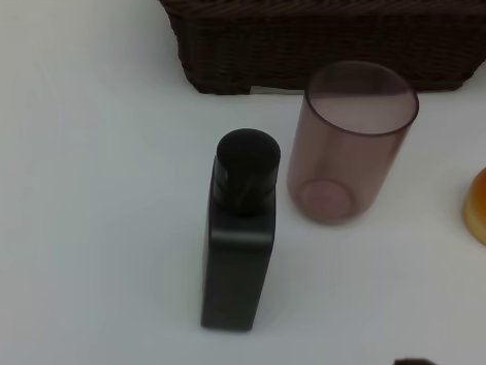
If air were blown at the mauve cup from the photo's middle outward, which way would the mauve cup be pushed, left or right?
[A] right [B] left
-> [A] right
Going by the picture, should the mauve cup be shifted left or right to make it more off-centre?
[A] left [B] right
-> [B] right
With pixel rows counted downward from the top edge, which has the smaller row number, the mauve cup or the dark pump bottle at (241, 232)?
[A] the dark pump bottle [B] the mauve cup
-> [B] the mauve cup
Cropping in from just one edge, from which edge, bottom or top, would the mauve cup survive longer than the dark pump bottle at (241, 232)?
[A] top [B] bottom
-> [B] bottom
